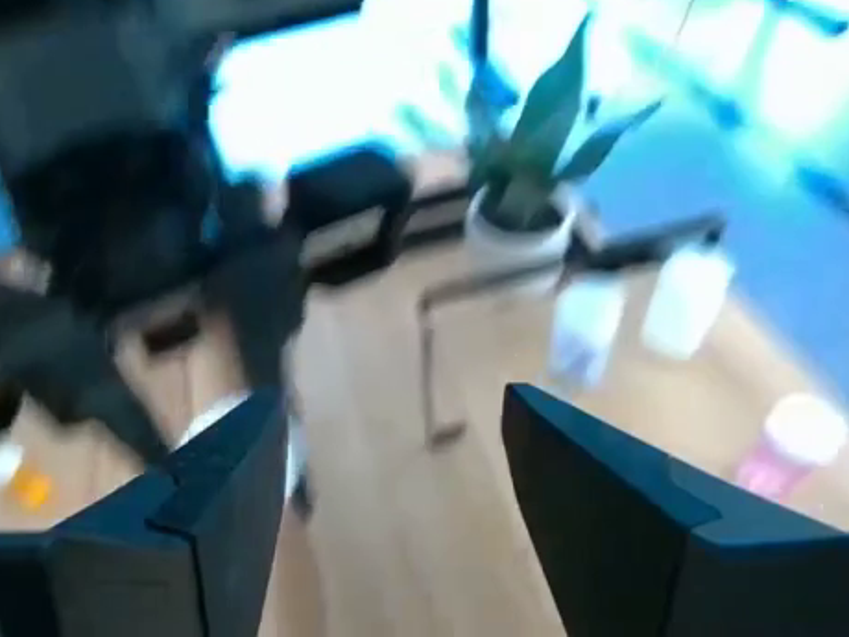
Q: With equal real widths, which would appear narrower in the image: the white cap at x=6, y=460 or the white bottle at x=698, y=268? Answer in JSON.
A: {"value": "the white cap"}
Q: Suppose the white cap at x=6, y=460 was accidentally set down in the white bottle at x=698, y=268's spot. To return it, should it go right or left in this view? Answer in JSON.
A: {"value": "left"}
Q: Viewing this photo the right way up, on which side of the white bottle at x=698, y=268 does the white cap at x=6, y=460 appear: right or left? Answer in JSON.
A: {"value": "left"}
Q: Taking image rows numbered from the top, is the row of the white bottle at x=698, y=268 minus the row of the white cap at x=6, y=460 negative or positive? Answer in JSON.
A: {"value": "negative"}
